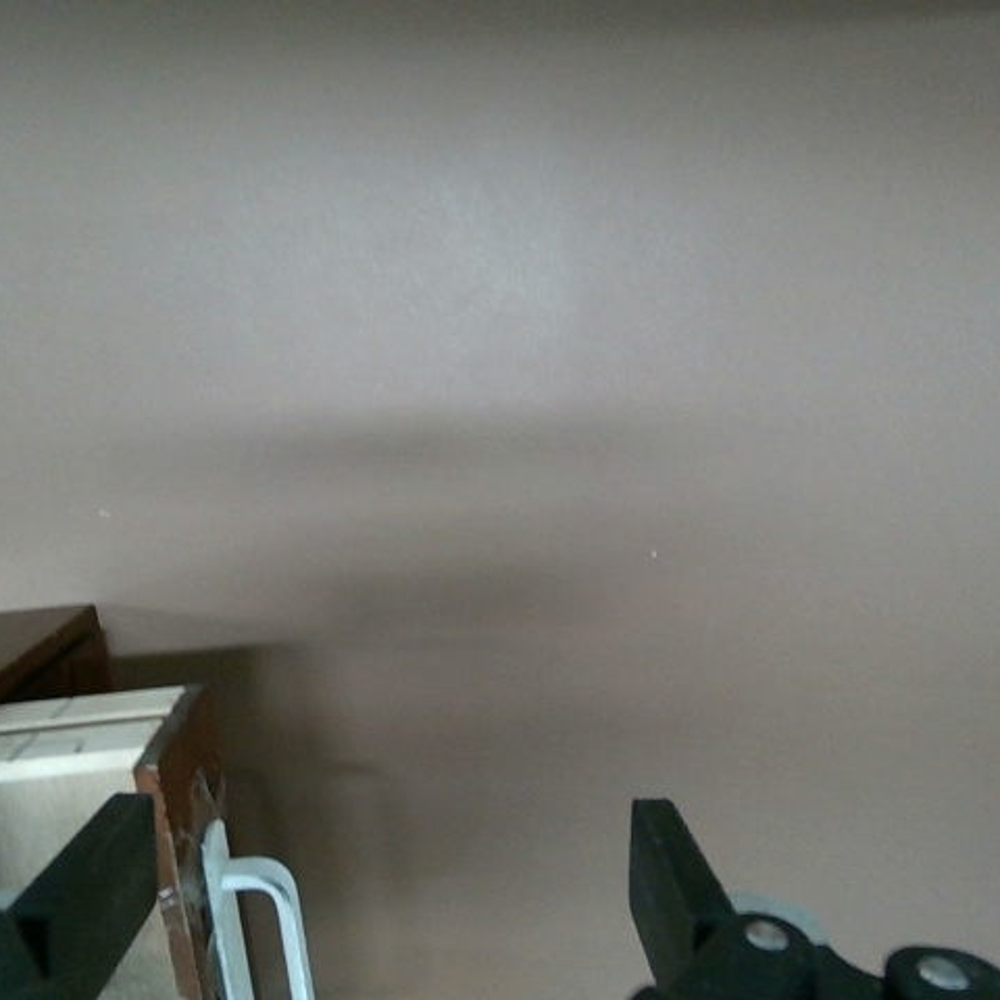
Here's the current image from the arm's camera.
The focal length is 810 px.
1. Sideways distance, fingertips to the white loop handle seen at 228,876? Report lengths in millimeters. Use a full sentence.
To line the gripper up with the white loop handle seen at 228,876, it needs to move 85mm left.
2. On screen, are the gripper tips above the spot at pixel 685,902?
Yes.
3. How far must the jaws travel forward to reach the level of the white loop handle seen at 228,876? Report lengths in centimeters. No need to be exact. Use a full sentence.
Only counting the approach direction, the white loop handle seen at 228,876 is forward of the fingertip plane by 18cm.
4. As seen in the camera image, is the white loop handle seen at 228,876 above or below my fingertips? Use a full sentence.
The white loop handle seen at 228,876 appears below the fingertips in the camera image.
